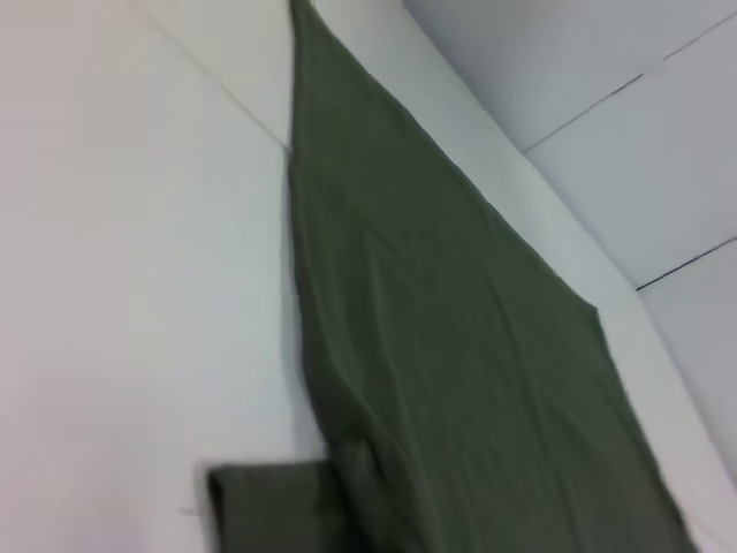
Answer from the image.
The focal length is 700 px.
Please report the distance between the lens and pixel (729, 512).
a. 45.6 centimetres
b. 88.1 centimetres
b
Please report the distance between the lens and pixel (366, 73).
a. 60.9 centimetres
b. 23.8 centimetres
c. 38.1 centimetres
a
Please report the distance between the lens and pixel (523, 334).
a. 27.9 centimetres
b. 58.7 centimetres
b
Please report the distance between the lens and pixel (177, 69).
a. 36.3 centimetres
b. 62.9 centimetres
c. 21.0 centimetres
a
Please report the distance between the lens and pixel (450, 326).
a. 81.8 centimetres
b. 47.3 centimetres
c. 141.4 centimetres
b
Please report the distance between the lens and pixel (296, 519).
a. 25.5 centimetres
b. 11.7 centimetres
a
